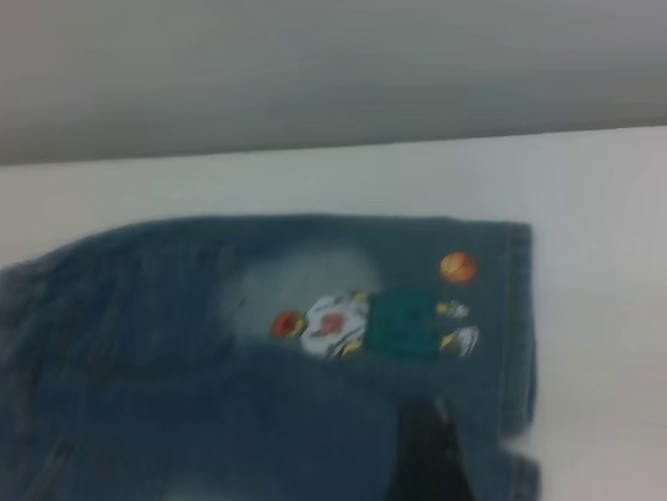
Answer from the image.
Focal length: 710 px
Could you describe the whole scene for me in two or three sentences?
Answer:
A dark blue denim garment lies on a white surface, with a plain grey area behind it. A colourful cartoon-like figure in a white top and green bottoms decorates the fabric, with a round orange shape near its feet. The picture is somewhat blurry.
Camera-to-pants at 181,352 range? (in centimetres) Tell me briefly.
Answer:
Roughly 59.5 centimetres from the viewpoint.
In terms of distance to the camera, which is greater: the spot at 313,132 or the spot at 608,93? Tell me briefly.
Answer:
The spot at 313,132 is further.
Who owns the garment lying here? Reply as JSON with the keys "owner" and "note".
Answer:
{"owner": null, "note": "The photo can't show who owns the garment."}
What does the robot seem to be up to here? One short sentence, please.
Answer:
It seems to be handling or folding a piece of clothing.
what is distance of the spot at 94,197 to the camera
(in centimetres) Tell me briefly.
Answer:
Looks like 79.2 centimetres.
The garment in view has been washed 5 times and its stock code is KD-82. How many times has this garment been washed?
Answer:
5 times
